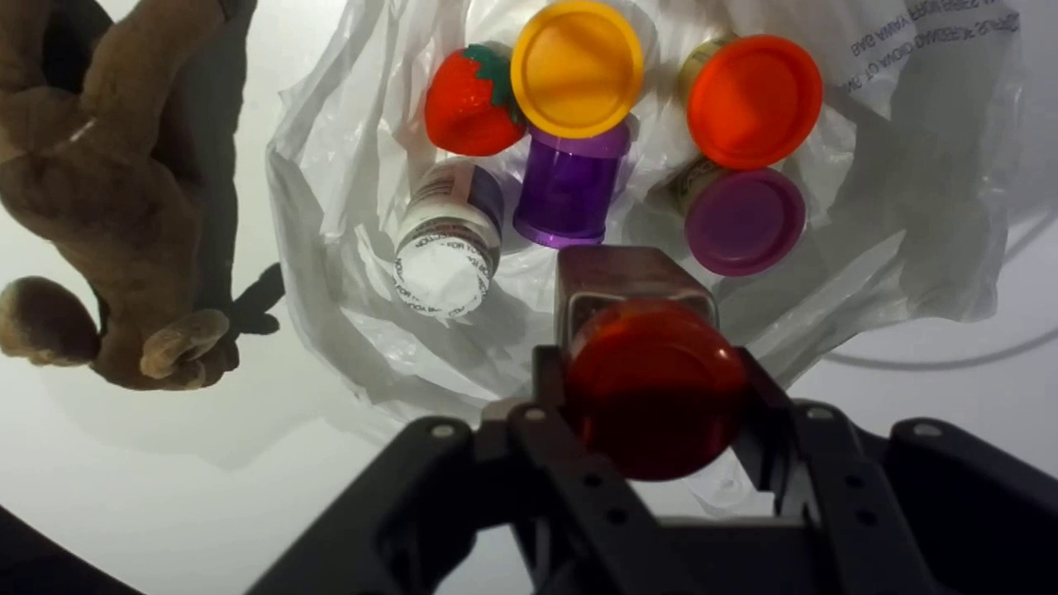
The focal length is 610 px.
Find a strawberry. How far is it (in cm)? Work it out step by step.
Position in the image: (475, 122)
Edges: (456, 52), (483, 155)
Apparent size = sqrt((483 - 456)^2 + (155 - 52)^2) = 106 px
Real size ≈ 4.3 cm
Depth = focal length * real size / apparent size = 610 * 4.3 / 106 = 24.7 cm
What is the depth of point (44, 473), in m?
0.432
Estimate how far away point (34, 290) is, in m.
0.265
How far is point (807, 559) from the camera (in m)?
0.088
